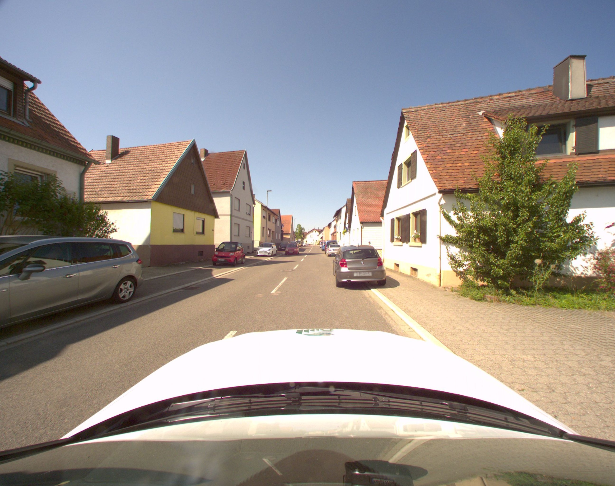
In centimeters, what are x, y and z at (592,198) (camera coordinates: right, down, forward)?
(792, -121, 649)

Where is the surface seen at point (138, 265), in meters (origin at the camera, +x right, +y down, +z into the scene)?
(-4.81, 0.64, 6.38)

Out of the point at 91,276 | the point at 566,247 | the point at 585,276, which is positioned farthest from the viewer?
the point at 585,276

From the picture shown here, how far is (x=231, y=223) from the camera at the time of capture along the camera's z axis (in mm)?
23164

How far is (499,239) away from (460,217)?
4.49ft

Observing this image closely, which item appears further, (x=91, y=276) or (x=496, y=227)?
(x=496, y=227)

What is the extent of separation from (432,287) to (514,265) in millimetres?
2169

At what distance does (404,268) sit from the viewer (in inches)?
424

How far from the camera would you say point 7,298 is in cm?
364

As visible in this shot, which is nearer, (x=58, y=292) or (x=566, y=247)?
(x=58, y=292)

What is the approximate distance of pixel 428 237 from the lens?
868cm

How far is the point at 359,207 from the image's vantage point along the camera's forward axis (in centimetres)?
2211

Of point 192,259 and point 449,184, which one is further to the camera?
point 192,259

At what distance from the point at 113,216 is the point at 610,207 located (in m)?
20.5

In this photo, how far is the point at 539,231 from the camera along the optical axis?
22.0 ft

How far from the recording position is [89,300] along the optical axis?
5.02 meters

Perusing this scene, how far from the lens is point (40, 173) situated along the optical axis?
25.3ft

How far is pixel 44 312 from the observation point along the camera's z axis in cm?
418

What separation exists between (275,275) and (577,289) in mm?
10065

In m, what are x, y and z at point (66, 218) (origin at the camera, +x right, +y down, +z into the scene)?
(-7.44, -0.68, 6.98)

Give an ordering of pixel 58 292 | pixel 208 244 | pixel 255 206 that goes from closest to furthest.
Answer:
pixel 58 292 → pixel 208 244 → pixel 255 206

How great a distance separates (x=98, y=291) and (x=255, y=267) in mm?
9531

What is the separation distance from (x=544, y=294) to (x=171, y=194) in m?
17.0
